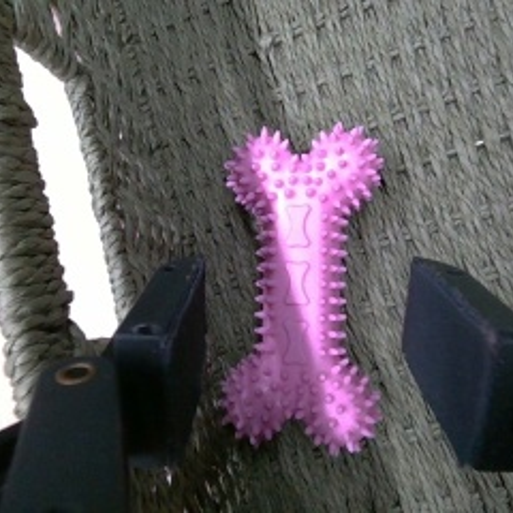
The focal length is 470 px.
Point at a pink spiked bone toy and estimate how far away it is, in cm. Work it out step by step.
Position in the image: (300, 381)
Edges: (301, 417), (303, 154)
Size in the image = sqrt((303 - 301)^2 + (417 - 154)^2) = 263 px
Physical size ≈ 9.3 cm
Depth = focal length * physical size / size in the image = 470 * 9.3 / 263 = 16.6 cm
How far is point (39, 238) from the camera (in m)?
0.095
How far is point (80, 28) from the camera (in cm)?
15.4
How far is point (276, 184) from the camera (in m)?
0.168
